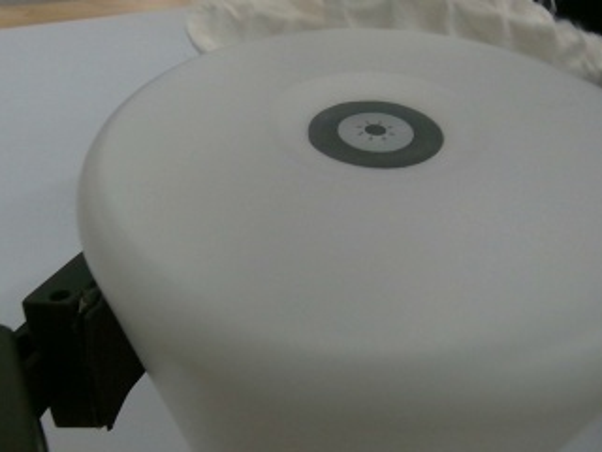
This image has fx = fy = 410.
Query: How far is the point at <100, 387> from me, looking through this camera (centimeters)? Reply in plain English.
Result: The depth of the point at <100, 387> is 7.6 cm.
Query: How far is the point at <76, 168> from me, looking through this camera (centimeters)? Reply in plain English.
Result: The depth of the point at <76, 168> is 22.0 cm.
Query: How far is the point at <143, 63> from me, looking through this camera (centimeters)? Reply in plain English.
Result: The depth of the point at <143, 63> is 31.6 cm.
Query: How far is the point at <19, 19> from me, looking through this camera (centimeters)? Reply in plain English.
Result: The depth of the point at <19, 19> is 36.2 cm.
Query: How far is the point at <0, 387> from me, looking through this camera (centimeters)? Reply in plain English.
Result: The depth of the point at <0, 387> is 6.0 cm.
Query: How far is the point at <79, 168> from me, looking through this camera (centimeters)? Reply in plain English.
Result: The depth of the point at <79, 168> is 22.0 cm.
